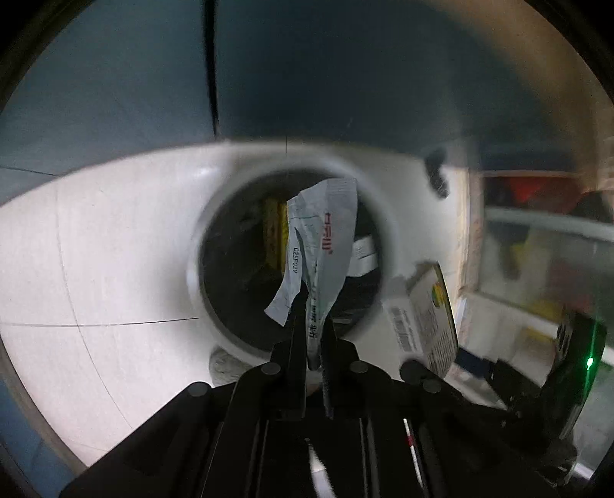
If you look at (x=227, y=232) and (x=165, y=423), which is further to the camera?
(x=227, y=232)

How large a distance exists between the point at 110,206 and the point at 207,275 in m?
0.183

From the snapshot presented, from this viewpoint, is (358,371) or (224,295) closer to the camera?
(358,371)

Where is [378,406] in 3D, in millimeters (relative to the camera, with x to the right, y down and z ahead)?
(20, 42, 56)

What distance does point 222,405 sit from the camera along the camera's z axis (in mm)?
63

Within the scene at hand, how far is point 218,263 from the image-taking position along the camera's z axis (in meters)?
0.274

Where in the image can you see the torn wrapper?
(320,245)

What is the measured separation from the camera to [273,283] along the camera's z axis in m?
0.301

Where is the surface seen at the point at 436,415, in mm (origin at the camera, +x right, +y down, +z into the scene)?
(38, 45, 50)

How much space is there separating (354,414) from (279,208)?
0.245 metres

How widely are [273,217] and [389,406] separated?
0.254m

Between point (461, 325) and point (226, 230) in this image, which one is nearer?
point (226, 230)

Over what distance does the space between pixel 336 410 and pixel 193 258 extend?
0.751 ft

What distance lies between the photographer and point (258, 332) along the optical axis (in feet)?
0.911

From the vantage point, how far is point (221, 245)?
27.4 centimetres

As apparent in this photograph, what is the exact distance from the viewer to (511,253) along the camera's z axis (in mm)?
553

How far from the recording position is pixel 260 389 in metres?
0.064

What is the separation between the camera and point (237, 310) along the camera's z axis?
0.933ft
